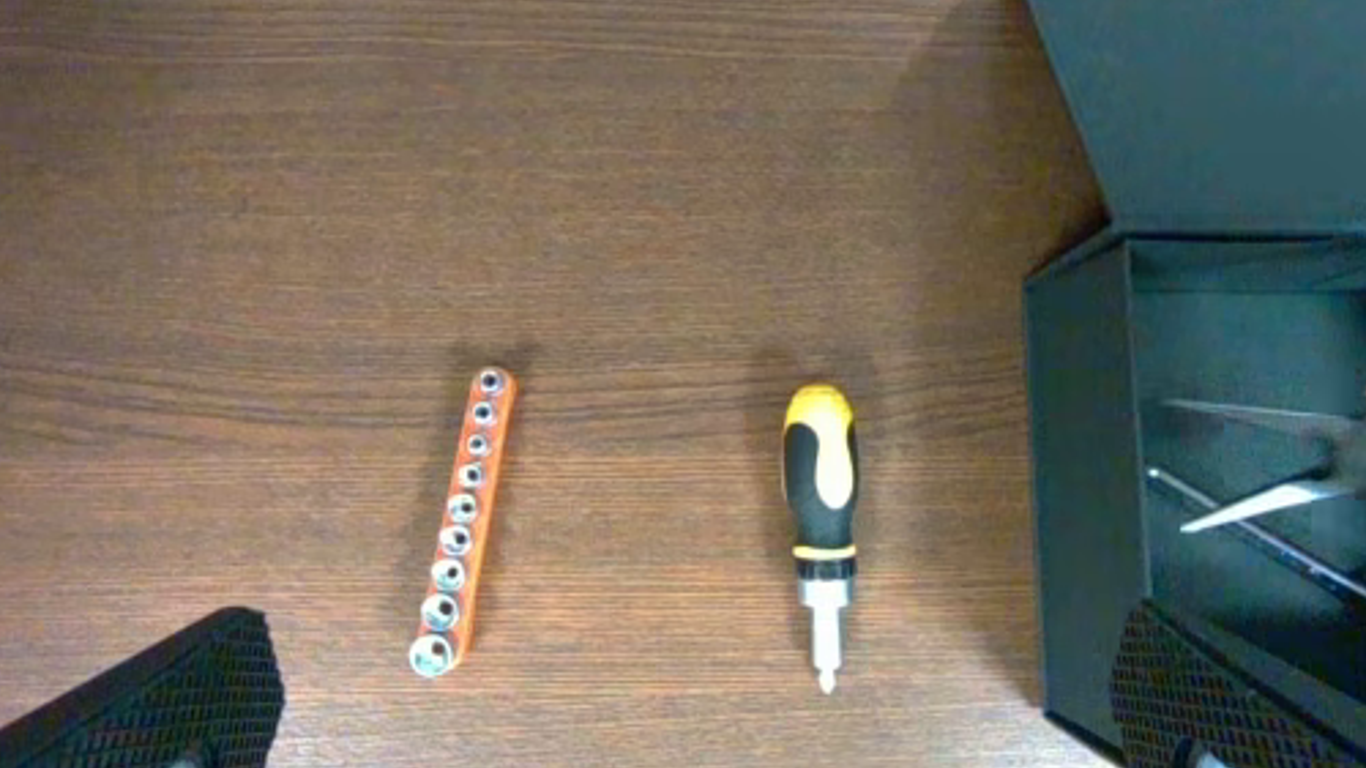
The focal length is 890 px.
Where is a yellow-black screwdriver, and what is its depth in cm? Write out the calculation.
Position in the image: (818, 416)
Edges: (820, 386), (820, 684)
Apparent size = 684 - 386 = 298 px
Actual size ≈ 11.9 cm
Depth = focal length * actual size / apparent size = 890 * 11.9 / 298 = 35.5 cm
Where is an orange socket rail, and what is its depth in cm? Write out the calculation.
Position in the image: (471, 498)
Edges: (433, 675), (504, 369)
Apparent size = sqrt((504 - 433)^2 + (675 - 369)^2) = 314 px
Actual size ≈ 12.0 cm
Depth = focal length * actual size / apparent size = 890 * 12.0 / 314 = 34.0 cm
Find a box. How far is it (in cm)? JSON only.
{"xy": [1329, 129], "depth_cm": 33.8}
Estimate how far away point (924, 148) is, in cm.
39.6
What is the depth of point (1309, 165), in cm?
32.5
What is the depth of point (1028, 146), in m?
0.398
